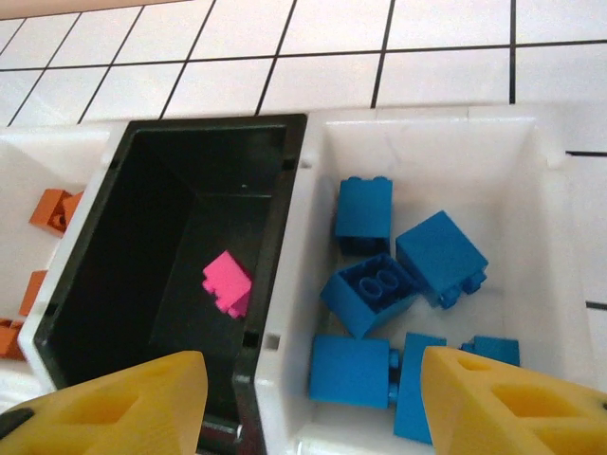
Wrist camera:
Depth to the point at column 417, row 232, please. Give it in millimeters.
Roughly 209 mm

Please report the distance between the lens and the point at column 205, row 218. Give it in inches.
Roughly 11.2 in

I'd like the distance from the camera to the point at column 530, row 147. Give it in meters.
Roughly 0.172 m

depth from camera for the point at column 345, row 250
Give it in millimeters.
Roughly 234 mm

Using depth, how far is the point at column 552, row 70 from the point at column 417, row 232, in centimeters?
Roughly 17.8 cm

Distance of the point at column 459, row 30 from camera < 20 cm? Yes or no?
No

